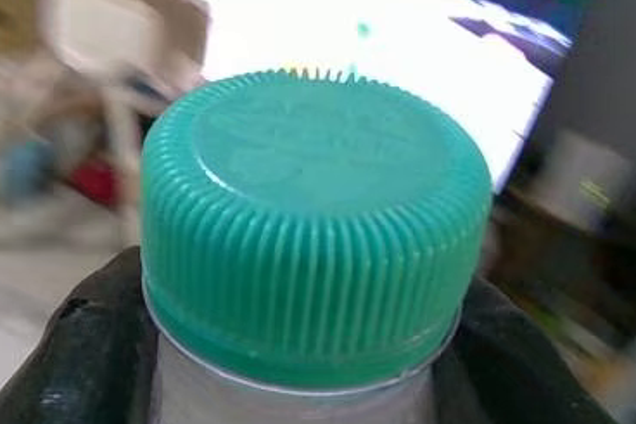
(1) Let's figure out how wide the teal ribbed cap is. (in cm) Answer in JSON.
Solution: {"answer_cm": 3.2}
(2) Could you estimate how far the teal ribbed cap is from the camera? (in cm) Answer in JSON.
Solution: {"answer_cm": 6.2}
